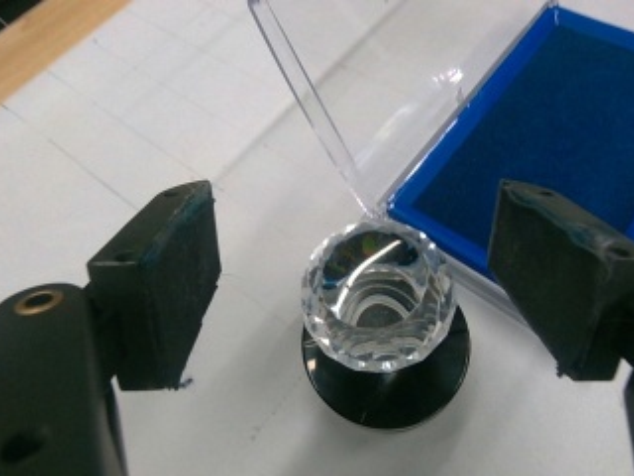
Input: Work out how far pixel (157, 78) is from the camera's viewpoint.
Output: Around 9.4 inches
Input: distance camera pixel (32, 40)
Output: Around 11.9 inches
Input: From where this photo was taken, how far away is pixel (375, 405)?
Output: Around 4.9 inches
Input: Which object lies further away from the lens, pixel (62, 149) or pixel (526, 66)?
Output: Pixel (62, 149)
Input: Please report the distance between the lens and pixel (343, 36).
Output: Around 9.1 inches
